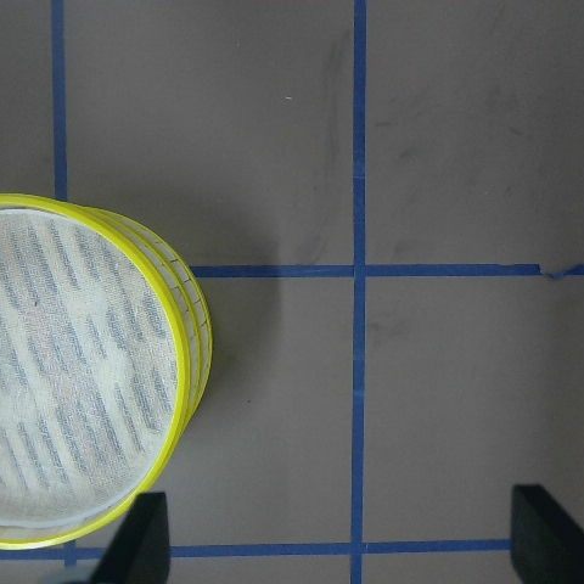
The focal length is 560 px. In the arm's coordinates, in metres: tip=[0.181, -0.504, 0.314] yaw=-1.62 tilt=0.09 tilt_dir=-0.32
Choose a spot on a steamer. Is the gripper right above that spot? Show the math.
Steamer: pixel (43, 365)
Spot straight below the gripper: (300, 360)
Error right in the image ≈ -0.177 m
Error up in the image ≈ 0.011 m
Image right, in the arm's axes = (cos(yaw), sin(yaw)) = (cos(-1.62), sin(-1.62)) = (-0.049, -0.999)
Image up, in the arm's axes = (-sin(yaw), cos(yaw)) = (0.999, -0.049)
Move = error right × image right + error up × image up = -0.177 × (-0.049, -0.999) + 0.011 × (0.999, -0.049) = (0.020, 0.176) m
Goal = tip + move = (0.181, -0.504) + (0.020, 0.176) = (0.201, -0.328) m
Length of the move = √(0.020² + 0.176²) = 0.177 m
Lined up (within 0.02 m)? 0.177 ≥ 0.02, so no
